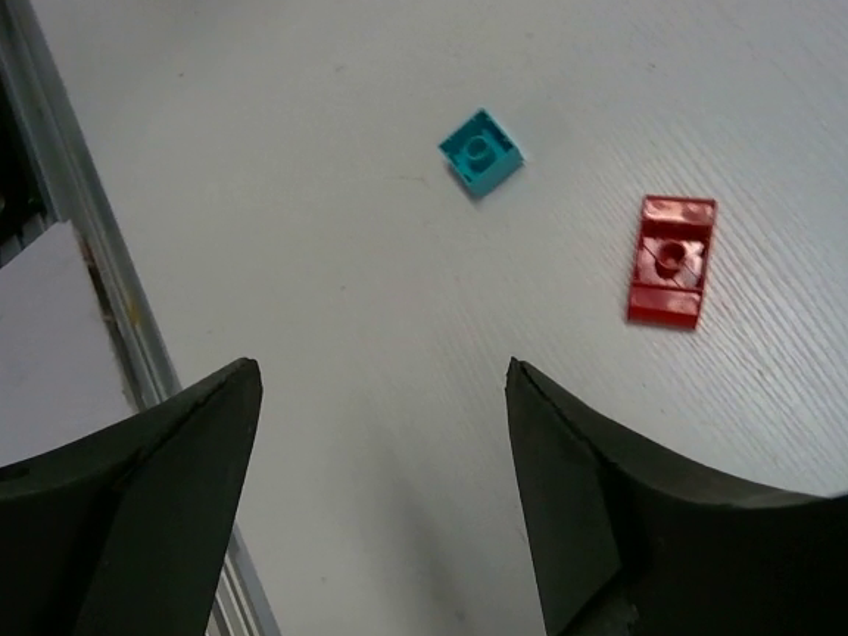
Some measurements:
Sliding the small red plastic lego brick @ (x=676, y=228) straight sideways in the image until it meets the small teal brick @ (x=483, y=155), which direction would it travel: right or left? left
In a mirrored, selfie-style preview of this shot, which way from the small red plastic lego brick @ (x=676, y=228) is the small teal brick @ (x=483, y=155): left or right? right
